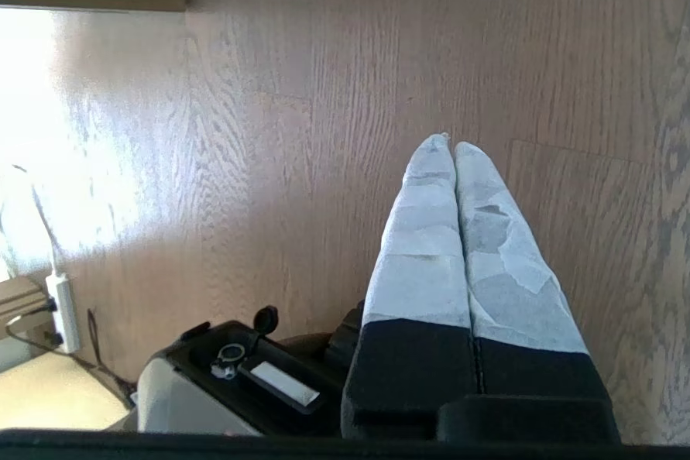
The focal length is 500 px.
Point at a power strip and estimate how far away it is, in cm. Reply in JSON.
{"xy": [58, 284], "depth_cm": 122.6}
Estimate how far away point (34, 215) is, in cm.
129.4
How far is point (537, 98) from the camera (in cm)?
44.5
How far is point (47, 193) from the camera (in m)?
1.209
